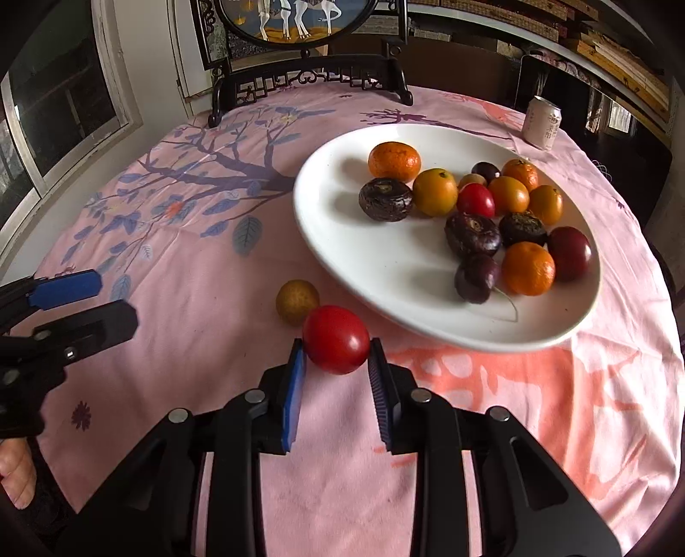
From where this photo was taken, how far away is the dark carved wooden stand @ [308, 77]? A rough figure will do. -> Looks like 0.41 m.
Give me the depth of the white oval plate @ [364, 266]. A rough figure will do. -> Looks like 0.16 m.
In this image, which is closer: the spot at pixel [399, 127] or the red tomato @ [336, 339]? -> The red tomato @ [336, 339], I think.
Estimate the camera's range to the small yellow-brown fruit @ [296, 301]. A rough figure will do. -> Approximately 0.14 m.
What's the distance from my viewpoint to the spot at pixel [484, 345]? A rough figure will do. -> The spot at pixel [484, 345] sits about 0.10 m away.
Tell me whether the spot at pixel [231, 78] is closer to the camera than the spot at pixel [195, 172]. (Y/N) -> N.
